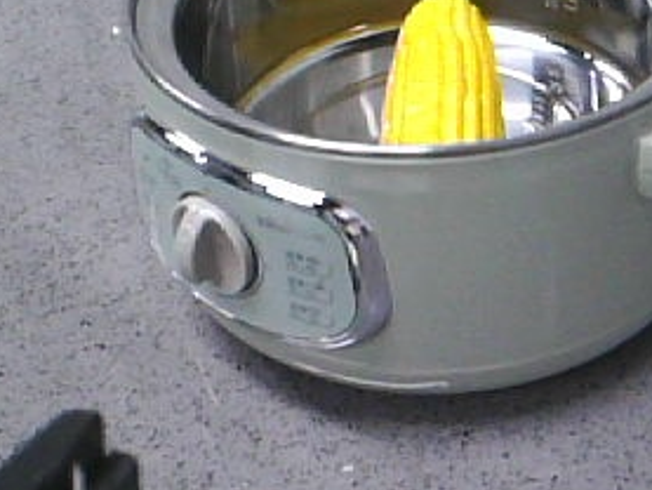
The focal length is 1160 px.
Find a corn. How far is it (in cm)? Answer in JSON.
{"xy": [443, 100], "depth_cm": 45.8}
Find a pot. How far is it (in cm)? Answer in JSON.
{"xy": [486, 265], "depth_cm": 39.0}
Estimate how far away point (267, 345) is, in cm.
43.9
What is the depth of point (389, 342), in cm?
41.3
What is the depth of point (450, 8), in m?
0.515
